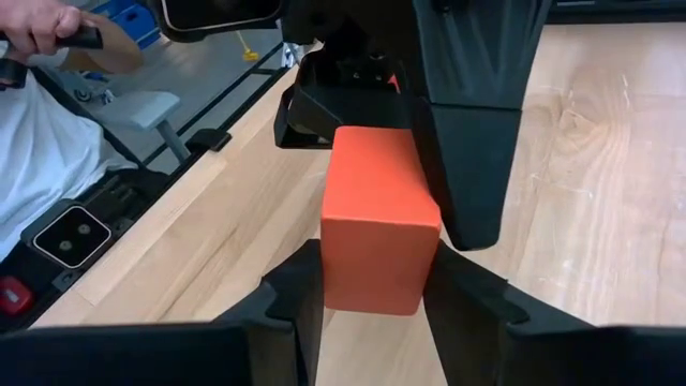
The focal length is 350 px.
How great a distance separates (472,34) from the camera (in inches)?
3.42

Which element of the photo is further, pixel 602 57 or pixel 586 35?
pixel 586 35

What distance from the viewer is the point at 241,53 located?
2592 millimetres

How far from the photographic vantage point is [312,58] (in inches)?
5.61

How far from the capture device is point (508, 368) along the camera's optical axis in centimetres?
6.0

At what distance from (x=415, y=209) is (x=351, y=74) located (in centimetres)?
7.9

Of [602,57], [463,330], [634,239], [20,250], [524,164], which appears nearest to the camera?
[463,330]

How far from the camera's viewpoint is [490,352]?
0.216ft

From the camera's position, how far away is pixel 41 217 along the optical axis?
0.291m

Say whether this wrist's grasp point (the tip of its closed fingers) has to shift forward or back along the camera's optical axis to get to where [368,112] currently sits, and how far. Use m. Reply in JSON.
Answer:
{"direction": "forward", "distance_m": 0.028}

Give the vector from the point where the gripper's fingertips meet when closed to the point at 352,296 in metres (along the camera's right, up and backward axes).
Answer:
(-0.009, -0.011, 0.006)

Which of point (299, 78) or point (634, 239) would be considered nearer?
point (299, 78)

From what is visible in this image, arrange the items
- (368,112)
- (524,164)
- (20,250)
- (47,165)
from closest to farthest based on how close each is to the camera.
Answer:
(368,112)
(524,164)
(20,250)
(47,165)

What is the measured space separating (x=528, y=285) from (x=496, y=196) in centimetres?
14.4

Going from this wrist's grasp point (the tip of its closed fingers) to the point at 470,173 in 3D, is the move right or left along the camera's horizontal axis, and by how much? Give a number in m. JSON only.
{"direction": "right", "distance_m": 0.020}

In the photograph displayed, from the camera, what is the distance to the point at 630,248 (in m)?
0.202

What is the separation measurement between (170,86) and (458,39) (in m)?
2.819

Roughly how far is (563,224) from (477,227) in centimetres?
17.4

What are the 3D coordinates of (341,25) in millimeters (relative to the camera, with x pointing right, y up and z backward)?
(-2, 63, -130)

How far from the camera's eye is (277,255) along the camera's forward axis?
0.873ft

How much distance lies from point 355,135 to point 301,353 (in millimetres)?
63

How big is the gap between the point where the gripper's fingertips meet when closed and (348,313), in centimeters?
12.5

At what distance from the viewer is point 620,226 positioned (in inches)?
8.37

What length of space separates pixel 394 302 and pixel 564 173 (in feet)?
0.684

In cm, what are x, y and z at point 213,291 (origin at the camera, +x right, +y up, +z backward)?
(-9.8, -7.1, -25.9)

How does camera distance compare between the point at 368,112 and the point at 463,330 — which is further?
the point at 368,112

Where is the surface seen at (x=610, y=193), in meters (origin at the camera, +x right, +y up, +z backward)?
(0.175, 0.001, -0.229)
